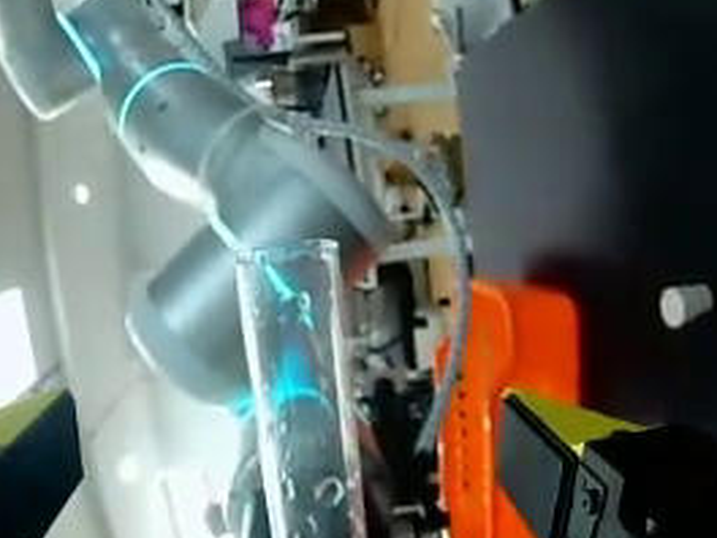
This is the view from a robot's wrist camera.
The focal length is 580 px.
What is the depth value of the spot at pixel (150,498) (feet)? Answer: 16.3 feet
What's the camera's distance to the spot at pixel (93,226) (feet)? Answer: 14.4 feet
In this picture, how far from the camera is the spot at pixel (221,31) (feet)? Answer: 16.5 feet
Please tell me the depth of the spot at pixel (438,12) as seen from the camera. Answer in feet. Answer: 8.1 feet
